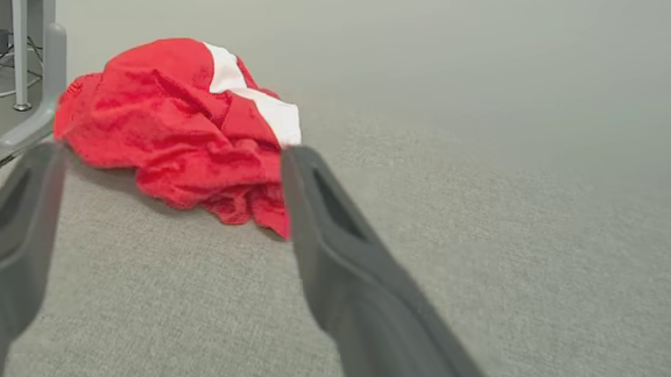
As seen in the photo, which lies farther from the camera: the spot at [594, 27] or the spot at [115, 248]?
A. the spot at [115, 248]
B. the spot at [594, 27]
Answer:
B
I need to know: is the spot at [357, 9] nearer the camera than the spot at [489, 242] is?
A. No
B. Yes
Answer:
A
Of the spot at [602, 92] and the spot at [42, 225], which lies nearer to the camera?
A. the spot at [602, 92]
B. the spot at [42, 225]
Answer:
B
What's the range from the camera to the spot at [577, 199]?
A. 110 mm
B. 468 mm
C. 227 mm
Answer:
B
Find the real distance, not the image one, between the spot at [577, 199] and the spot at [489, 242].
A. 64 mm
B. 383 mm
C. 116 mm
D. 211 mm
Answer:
C
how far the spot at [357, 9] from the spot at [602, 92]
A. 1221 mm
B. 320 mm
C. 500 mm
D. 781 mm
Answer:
B
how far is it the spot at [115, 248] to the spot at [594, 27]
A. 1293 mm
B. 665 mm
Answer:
B
